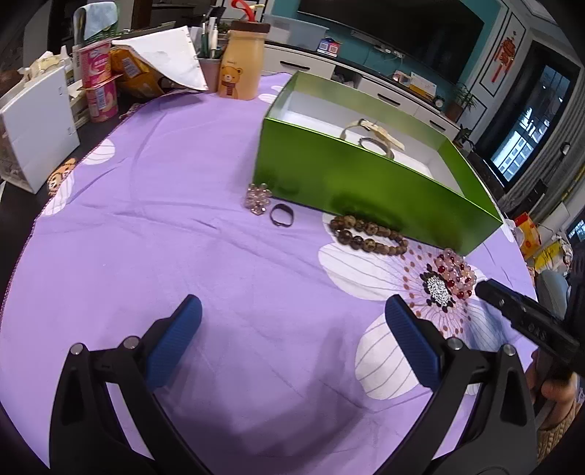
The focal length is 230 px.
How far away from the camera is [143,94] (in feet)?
0.829

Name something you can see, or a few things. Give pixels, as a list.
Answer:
- dark ring [282,216]

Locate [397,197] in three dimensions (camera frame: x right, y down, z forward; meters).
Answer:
(0.091, -0.029, 0.178)

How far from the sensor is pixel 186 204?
170 mm

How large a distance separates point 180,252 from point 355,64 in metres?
2.029

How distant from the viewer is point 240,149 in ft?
0.761

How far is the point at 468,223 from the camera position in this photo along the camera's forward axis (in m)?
0.184

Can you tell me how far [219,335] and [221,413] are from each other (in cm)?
5.1

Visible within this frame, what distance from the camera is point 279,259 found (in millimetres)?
164

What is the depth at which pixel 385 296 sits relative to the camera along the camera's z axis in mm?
168

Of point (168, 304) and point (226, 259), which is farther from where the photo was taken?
point (226, 259)

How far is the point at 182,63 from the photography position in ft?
0.818

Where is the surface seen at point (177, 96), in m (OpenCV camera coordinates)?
(-0.187, -0.220, 0.281)

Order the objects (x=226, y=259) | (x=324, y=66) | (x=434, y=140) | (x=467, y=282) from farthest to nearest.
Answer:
(x=324, y=66) → (x=434, y=140) → (x=467, y=282) → (x=226, y=259)

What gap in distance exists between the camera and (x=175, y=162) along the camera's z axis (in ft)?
0.641

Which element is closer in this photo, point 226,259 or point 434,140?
point 226,259

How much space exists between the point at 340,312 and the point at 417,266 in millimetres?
104

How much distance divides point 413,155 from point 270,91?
0.951ft
